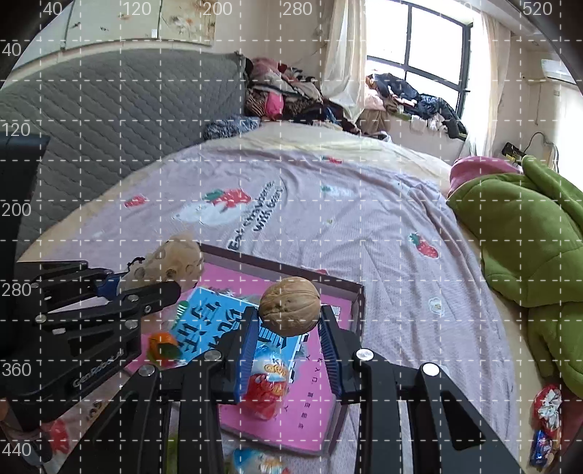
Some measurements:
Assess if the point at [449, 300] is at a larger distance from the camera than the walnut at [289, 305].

yes

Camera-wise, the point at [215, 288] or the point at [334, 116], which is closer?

the point at [215, 288]

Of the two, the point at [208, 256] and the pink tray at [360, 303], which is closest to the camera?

the pink tray at [360, 303]

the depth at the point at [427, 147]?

201.6 cm

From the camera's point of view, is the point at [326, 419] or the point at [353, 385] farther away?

the point at [326, 419]

